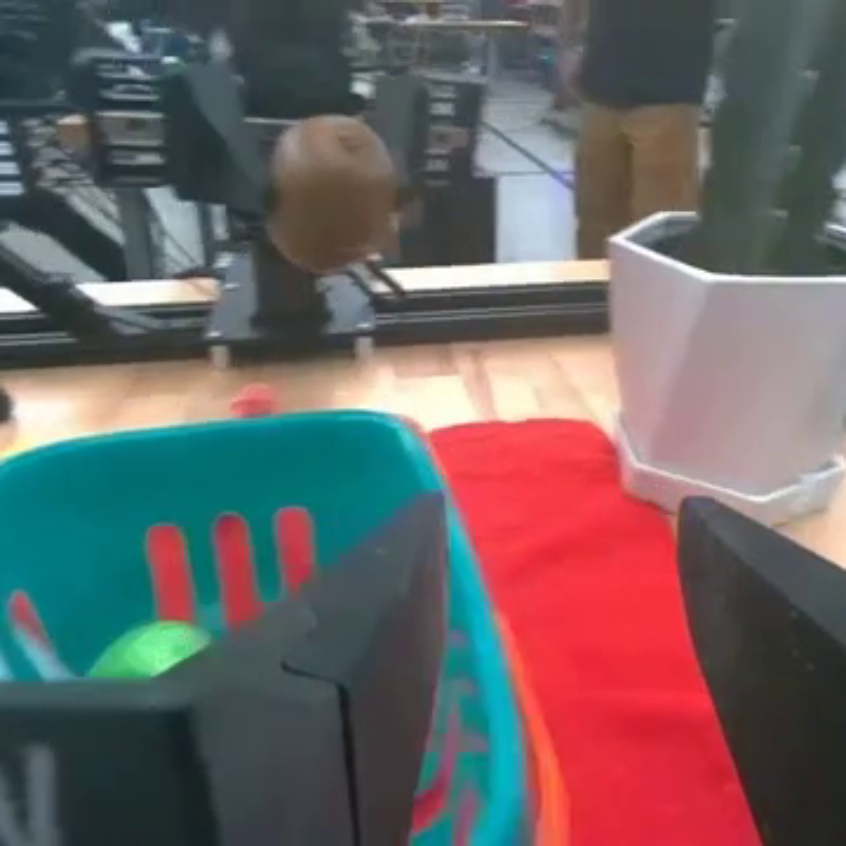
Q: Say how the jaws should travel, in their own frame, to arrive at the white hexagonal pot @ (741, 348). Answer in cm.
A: right: 10.8 centimeters, down: 3.9 centimeters, forward: 24.9 centimeters
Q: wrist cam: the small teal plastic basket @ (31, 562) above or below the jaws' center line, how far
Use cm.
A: down: 9.4 centimeters
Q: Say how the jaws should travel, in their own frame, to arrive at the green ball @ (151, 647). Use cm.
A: left: 12.8 centimeters, down: 11.2 centimeters, forward: 12.4 centimeters
